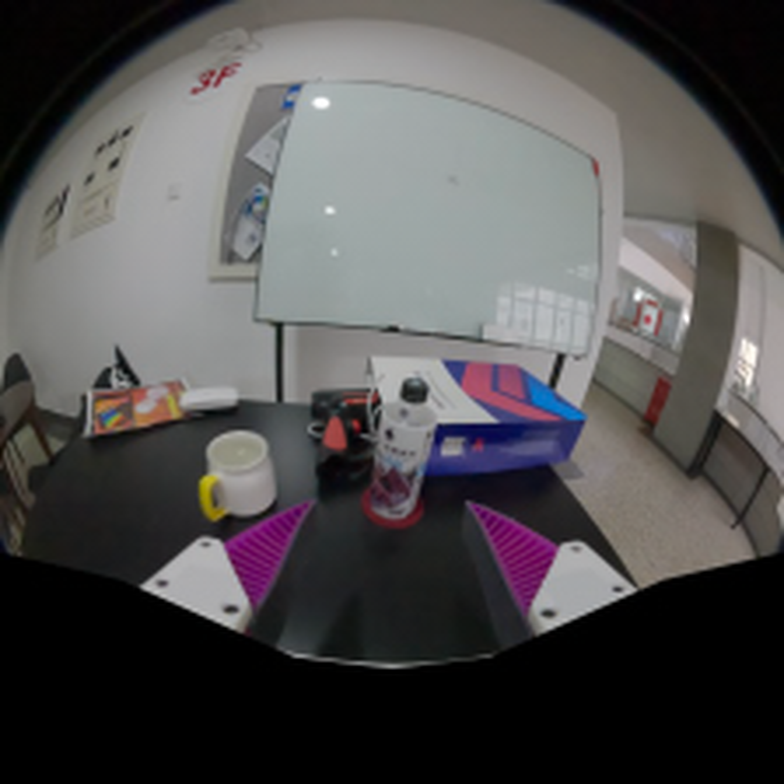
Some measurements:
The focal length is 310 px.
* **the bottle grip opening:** 6 cm
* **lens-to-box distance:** 50 cm
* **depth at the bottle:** 33 cm
